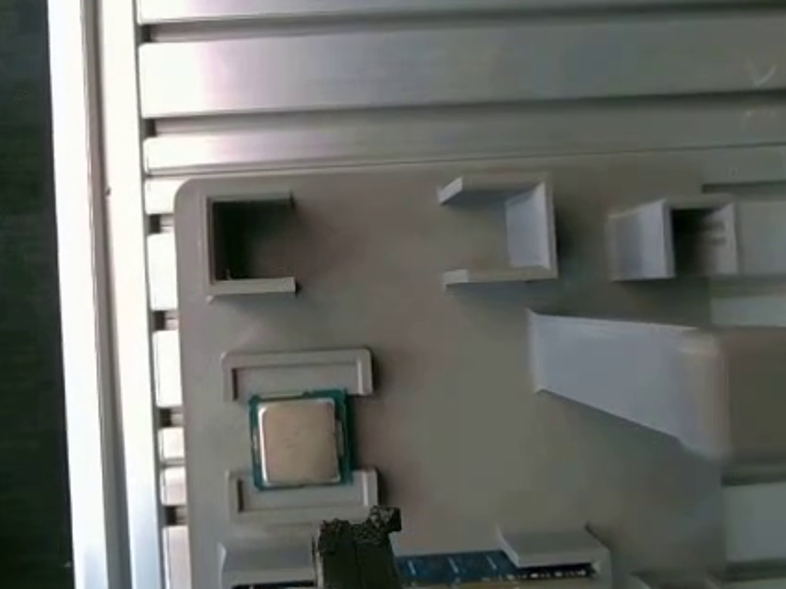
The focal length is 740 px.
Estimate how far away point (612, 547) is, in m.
0.30
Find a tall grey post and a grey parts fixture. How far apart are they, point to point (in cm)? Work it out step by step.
Tall grey post: pixel (682, 374), depth ≈ 17.1 cm
Grey parts fixture: pixel (459, 402), depth ≈ 29.8 cm
Gap across the image ≈ 4.0 cm
Depth gap = 29.8 − 17.1 = 12.7 cm
Straight-line distance = √(gap across the image² + depth gap²) = √(4.0² + 12.7²) = 13.3 cm
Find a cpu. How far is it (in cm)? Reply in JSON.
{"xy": [300, 441], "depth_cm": 28.3}
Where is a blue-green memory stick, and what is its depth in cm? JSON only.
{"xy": [487, 567], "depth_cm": 28.2}
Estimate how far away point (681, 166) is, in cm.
30.9
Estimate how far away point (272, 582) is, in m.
0.27
